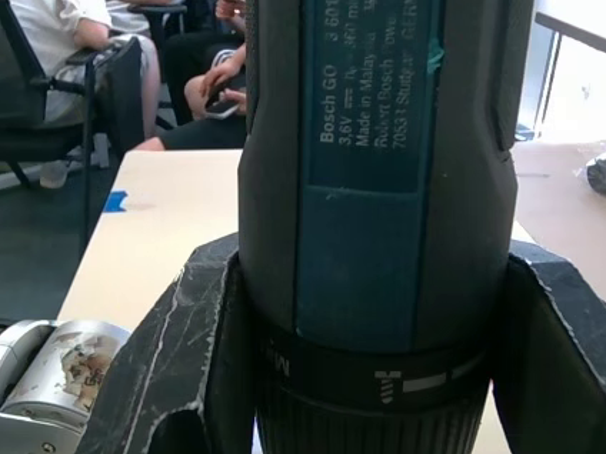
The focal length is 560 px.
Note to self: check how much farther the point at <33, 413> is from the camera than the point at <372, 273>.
16.3 centimetres
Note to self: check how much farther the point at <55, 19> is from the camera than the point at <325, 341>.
136.1 centimetres
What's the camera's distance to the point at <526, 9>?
6.0 centimetres
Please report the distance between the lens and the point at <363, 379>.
7.2 centimetres
